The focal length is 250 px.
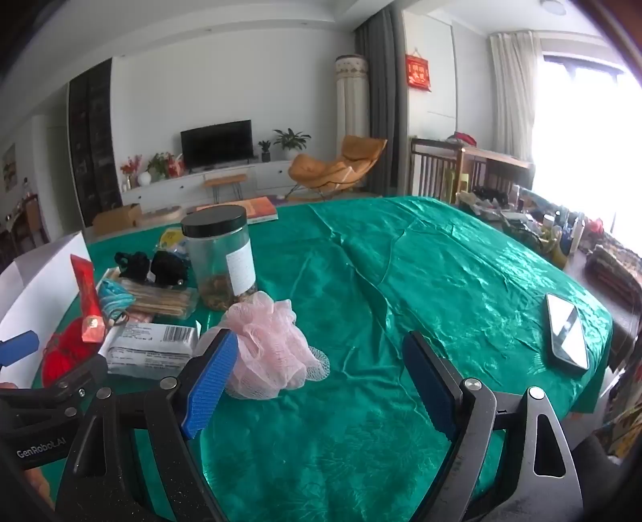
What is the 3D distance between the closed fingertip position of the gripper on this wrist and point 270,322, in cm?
6.2

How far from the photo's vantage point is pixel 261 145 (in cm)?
264.2

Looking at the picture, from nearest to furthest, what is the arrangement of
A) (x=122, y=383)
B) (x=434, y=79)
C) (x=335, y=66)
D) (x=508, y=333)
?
1. (x=122, y=383)
2. (x=508, y=333)
3. (x=434, y=79)
4. (x=335, y=66)

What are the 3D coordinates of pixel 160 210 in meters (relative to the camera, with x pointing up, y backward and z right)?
(0.664, -2.466, -1.871)

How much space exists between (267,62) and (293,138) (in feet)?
3.497

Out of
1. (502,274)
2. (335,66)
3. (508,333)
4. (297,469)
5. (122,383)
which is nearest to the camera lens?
(297,469)

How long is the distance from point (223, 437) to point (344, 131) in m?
2.979

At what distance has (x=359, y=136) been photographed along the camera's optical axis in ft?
8.276

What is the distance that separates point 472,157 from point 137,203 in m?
4.041

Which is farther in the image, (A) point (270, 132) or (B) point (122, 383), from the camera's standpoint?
(A) point (270, 132)

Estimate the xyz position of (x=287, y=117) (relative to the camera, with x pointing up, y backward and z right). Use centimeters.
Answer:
(175.6, -254.6, -36.7)

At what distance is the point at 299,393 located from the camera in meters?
0.204

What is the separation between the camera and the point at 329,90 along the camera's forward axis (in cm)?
247.1

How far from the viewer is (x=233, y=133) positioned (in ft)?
8.136

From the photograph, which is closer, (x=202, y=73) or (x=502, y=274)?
(x=502, y=274)

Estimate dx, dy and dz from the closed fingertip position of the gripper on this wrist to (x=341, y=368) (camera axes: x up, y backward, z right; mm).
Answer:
(-63, -98, 21)

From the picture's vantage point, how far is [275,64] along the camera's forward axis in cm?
218.5

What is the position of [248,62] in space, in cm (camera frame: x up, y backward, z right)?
(238.7, -210.4, -82.2)

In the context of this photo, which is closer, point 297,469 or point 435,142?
point 297,469

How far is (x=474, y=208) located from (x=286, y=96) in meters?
2.583

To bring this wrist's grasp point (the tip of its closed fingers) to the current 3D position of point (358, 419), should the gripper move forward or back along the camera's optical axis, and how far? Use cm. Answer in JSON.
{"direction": "forward", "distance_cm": 4.8}

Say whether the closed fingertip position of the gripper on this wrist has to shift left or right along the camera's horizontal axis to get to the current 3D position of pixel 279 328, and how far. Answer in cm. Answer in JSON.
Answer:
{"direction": "left", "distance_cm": 3.0}

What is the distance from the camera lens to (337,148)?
2760 mm

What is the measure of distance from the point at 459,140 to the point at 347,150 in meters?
1.161

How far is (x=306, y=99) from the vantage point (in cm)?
248.4

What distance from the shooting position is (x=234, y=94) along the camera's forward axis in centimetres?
227.2

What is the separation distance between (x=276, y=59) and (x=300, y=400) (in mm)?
3254
